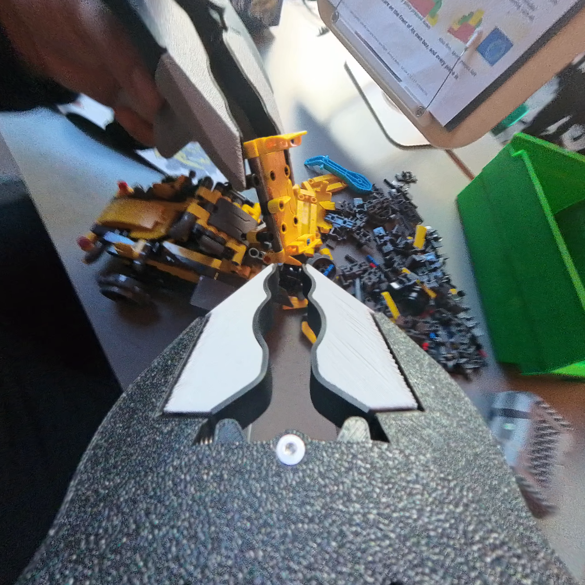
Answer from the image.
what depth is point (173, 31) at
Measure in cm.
11.8 centimetres
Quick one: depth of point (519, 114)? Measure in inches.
62.1 inches
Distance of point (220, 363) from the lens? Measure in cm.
7.6 centimetres
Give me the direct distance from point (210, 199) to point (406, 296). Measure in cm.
22.4 centimetres
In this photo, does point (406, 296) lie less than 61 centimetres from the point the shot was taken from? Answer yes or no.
yes
